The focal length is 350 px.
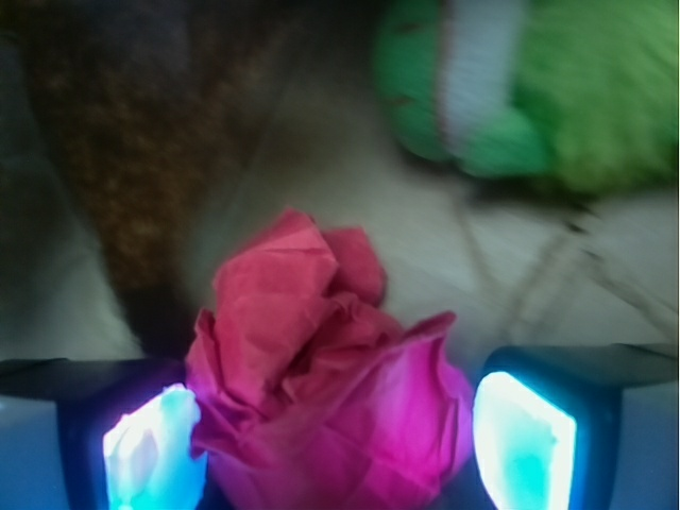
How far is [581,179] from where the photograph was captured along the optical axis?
68 millimetres

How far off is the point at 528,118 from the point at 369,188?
0.039 m

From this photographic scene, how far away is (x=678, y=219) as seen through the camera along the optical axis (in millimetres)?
66

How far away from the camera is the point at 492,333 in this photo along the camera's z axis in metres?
0.079

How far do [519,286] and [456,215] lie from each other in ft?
0.071

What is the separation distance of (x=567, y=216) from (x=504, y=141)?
23 mm

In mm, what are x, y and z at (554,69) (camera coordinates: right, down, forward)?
(44, -36, 62)

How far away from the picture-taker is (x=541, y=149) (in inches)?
2.70

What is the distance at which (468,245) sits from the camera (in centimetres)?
8.3

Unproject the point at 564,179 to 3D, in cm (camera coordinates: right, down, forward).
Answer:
(5.0, -1.7, 7.0)

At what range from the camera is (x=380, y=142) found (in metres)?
0.092

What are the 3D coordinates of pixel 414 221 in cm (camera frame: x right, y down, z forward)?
(2.3, -1.0, 8.8)

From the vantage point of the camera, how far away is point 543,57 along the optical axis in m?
0.063

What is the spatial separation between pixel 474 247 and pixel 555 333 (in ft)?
0.085

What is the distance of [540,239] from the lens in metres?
0.077

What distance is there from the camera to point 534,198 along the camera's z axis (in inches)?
3.06

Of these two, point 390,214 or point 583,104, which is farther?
point 390,214

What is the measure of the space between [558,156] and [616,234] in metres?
0.022
